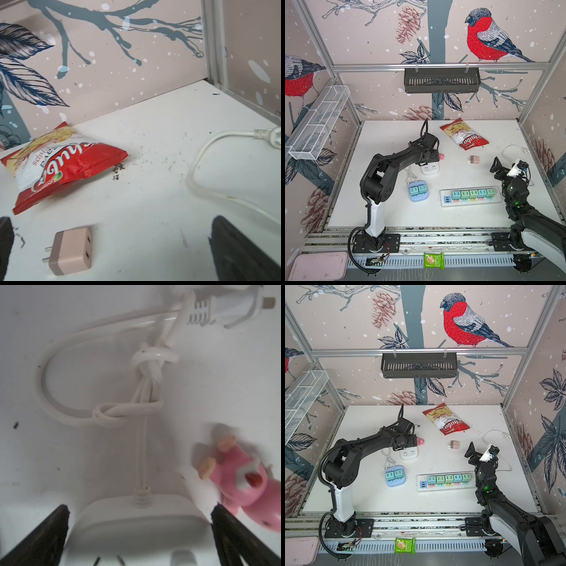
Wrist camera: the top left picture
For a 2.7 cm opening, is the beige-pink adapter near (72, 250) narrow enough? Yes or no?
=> No
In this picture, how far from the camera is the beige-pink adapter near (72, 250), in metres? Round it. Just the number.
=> 0.24
